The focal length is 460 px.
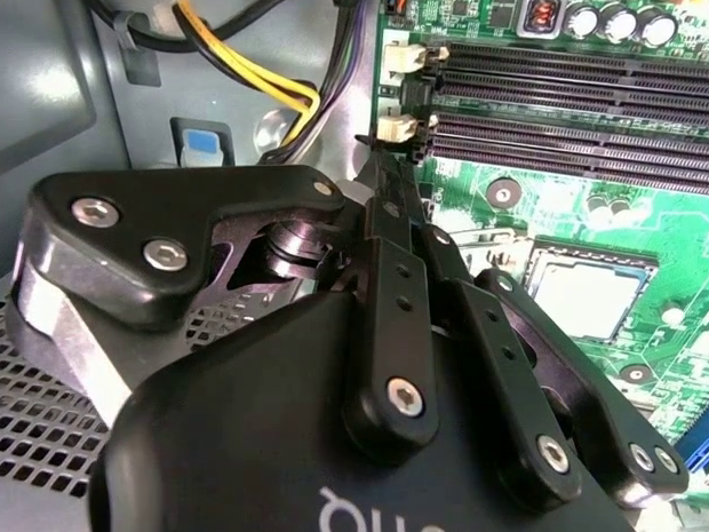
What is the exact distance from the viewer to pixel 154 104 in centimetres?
18.1

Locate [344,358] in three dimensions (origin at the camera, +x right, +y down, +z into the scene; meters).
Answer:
(-0.002, 0.016, 0.079)

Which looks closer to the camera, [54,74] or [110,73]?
[54,74]

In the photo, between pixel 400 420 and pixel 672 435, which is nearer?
pixel 400 420

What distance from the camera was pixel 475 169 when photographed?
0.16 meters

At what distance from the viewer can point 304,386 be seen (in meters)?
0.07

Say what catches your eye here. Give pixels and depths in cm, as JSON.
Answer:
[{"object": "cpu", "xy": [588, 292], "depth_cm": 17.1}]

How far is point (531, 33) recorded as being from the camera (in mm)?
124

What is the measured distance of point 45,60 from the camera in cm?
15.0

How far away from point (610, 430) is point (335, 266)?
0.07 m

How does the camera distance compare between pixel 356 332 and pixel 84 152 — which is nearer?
pixel 356 332

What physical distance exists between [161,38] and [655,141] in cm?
17.0

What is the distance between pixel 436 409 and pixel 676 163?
12.1 centimetres

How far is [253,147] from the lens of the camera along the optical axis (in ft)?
0.60

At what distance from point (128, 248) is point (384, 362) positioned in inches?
1.75

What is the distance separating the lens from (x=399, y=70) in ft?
0.41

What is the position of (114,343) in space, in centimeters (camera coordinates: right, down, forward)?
(-3.7, 1.2, 6.9)

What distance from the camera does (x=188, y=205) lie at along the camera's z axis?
3.41 inches
